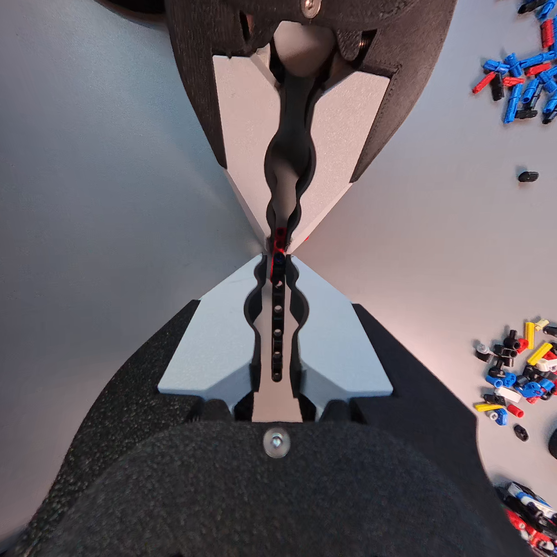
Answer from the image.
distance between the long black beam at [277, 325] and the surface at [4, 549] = 0.280 meters.
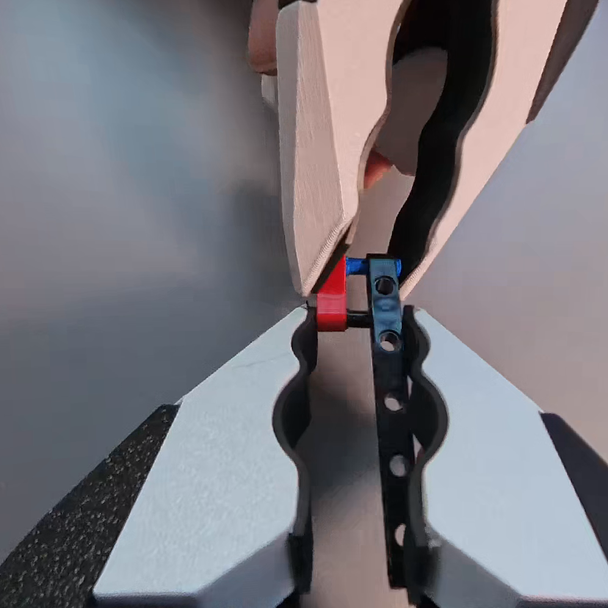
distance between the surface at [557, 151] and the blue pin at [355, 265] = 0.139 meters.
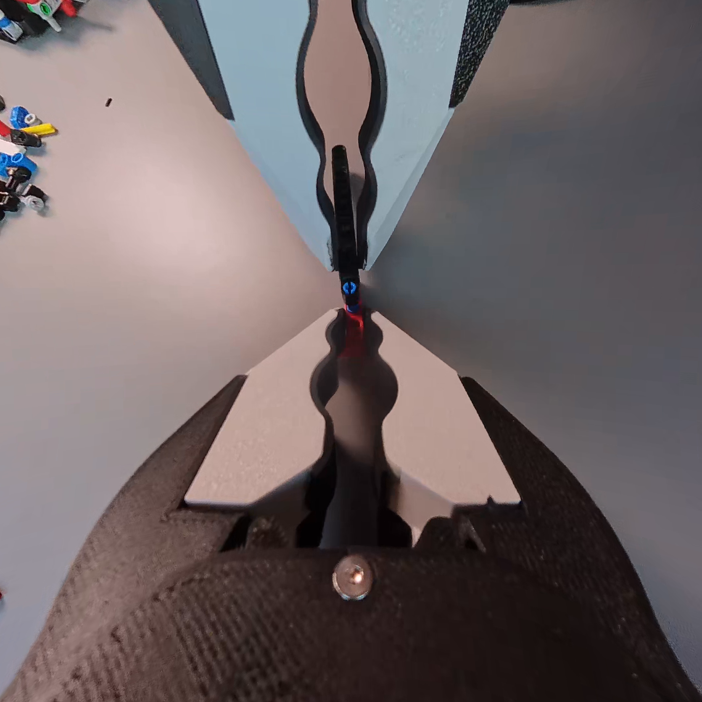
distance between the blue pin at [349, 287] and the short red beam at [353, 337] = 0.023 meters.
